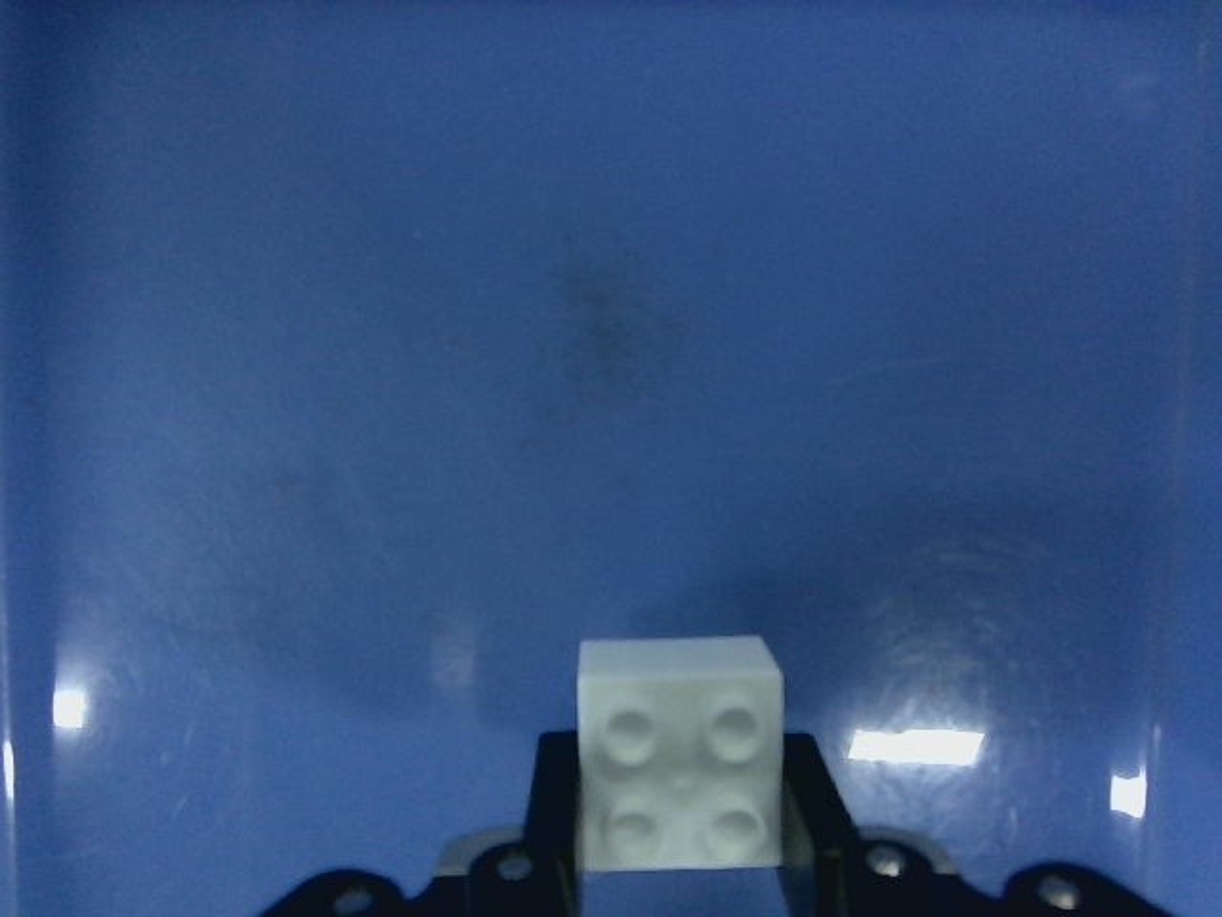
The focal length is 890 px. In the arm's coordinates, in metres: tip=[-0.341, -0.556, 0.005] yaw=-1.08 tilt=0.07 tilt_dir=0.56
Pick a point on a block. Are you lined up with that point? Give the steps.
Block: at (680, 717)
Where the gripper would land: (684, 779)
Offset right in the image ≈ -0.001 m
Offset up in the image ≈ 0.017 m
Image right, in the arm's axes = (cos(yaw), sin(yaw)) = (cos(-1.08), sin(-1.08)) = (0.471, -0.882)
Image up, in the arm's axes = (-sin(yaw), cos(yaw)) = (0.882, 0.471)
Move = offset right × image right + offset up × image up = -0.001 × (0.471, -0.882) + 0.017 × (0.882, 0.471) = (0.015, 0.009) m
Goal = tip + move = (-0.341, -0.556) + (0.015, 0.009) = (-0.326, -0.547) m
Length of the move = √(0.015² + 0.009²) = 0.017 m
Lined up (within 0.02 m)? 0.017 < 0.02, so yes
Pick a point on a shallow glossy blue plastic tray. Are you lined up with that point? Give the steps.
Shallow glossy blue plastic tray: at (451, 342)
Where the gripper would land: (684, 779)
Offset right in the image ≈ -0.040 m
Offset up in the image ≈ 0.079 m
Image right, in the arm's axes = (cos(yaw), sin(yaw)) = (cos(-1.08), sin(-1.08)) = (0.471, -0.882)
Image up, in the arm's axes = (-sin(yaw), cos(yaw)) = (0.882, 0.471)
Move = offset right × image right + offset up × image up = -0.040 × (0.471, -0.882) + 0.079 × (0.882, 0.471) = (0.051, 0.072) m
Goal = tip + move = (-0.341, -0.556) + (0.051, 0.072) = (-0.290, -0.484) m
Length of the move = √(0.051² + 0.072²) = 0.088 m
Lined up (within 0.02 m)? 0.088 ≥ 0.02, so no
